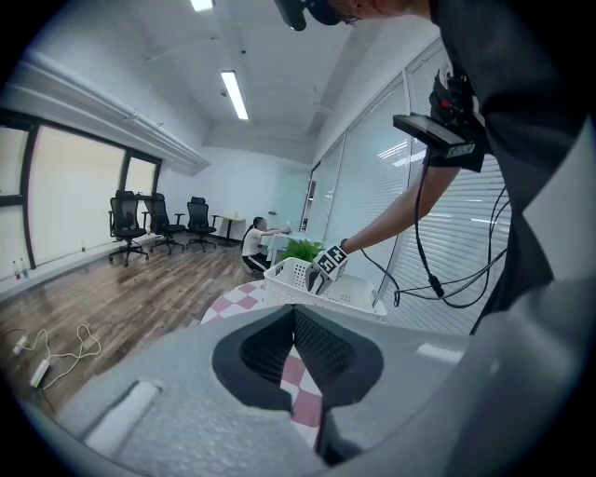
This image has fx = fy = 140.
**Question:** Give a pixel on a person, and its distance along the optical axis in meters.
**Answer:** 253,244, 2.3m

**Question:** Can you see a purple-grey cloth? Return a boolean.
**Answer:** False

